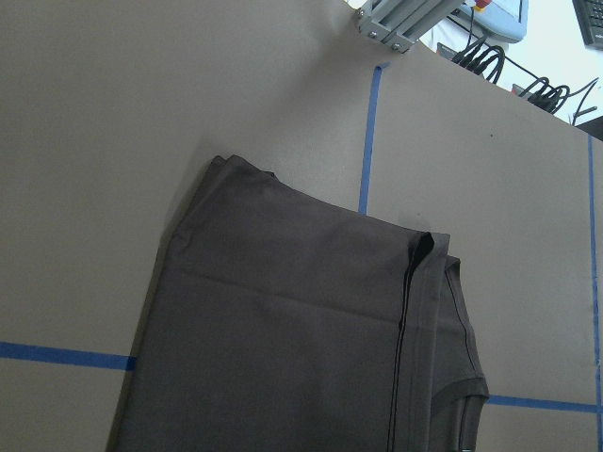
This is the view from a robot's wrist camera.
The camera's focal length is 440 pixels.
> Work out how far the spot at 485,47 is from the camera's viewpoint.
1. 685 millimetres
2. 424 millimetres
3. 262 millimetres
1
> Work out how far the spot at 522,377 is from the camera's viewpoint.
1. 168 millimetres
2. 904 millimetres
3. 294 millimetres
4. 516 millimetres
4
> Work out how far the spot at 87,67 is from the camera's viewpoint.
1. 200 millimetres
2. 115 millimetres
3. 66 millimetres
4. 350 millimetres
4
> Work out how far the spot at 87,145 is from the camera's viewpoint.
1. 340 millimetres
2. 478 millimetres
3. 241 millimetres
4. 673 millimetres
1
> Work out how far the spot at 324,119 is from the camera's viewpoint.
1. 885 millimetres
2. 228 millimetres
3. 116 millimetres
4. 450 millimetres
4
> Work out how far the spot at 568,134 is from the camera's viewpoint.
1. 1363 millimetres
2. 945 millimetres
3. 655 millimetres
3
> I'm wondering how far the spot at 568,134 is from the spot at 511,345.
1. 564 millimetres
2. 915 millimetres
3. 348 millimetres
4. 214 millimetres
3
